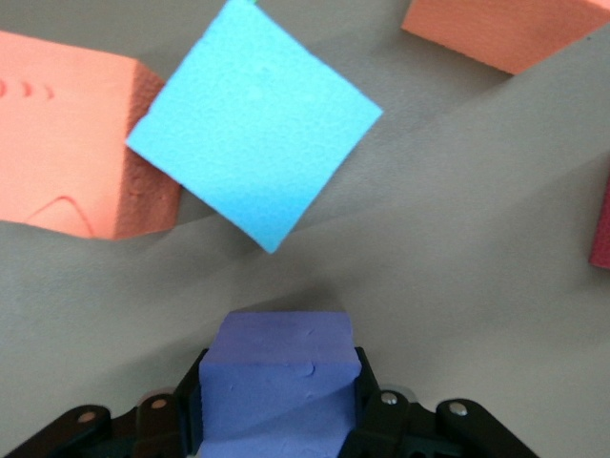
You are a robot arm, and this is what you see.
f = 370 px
What depth does the camera see the spot at (201,384) at? Give it in inches. Tell me briefly.
Looks like 5 inches.
Okay, the spot at (221,185) versus the spot at (422,27): which one's closer to the camera? Tell me briefly.
The closer one is the spot at (221,185).
Now determine: the spot at (349,361) or the spot at (514,418), which is farther from the camera? Tell me briefly.
The farther one is the spot at (514,418).
Given 3 inches, is the spot at (457,156) nearer the camera than that?
nope
